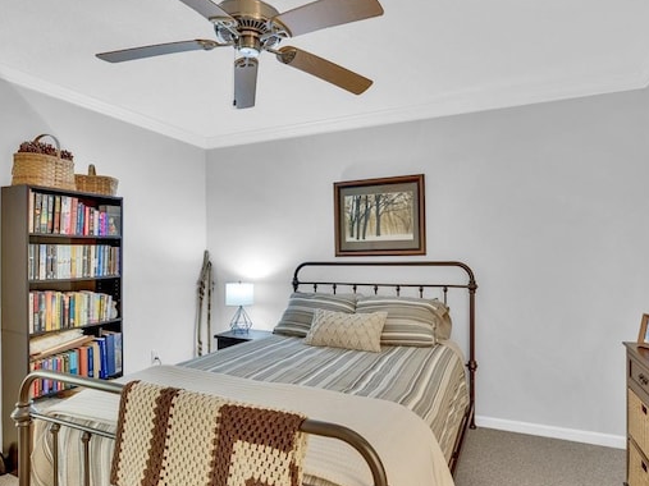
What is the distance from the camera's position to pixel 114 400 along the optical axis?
1.72 metres

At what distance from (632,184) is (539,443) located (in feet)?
6.30

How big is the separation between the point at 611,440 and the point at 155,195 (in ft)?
13.7

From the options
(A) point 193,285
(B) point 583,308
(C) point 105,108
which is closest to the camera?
(B) point 583,308

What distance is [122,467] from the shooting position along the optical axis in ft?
4.16

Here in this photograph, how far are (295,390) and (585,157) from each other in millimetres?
2572

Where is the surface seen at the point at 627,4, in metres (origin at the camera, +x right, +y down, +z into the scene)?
(1.51, -1.18, 1.98)

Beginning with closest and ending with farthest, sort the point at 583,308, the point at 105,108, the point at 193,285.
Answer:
the point at 583,308
the point at 105,108
the point at 193,285

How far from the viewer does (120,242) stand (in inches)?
126

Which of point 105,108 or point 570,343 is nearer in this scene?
point 570,343

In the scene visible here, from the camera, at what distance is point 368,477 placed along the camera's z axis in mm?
1185

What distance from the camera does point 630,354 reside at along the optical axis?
195 cm

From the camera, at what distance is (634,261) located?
2.69m

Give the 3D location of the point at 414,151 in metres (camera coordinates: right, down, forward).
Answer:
(0.75, -0.76, 3.41)

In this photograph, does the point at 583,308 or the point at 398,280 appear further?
the point at 398,280

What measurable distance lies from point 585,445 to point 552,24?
8.97 ft

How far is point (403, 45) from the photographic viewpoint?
2408 mm

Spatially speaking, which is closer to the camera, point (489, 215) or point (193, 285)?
point (489, 215)

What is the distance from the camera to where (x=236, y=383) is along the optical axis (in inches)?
76.9

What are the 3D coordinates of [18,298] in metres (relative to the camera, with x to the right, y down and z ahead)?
(-1.89, 0.35, 2.64)

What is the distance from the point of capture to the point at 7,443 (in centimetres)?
266

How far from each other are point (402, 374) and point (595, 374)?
1630mm

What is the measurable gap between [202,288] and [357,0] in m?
3.46
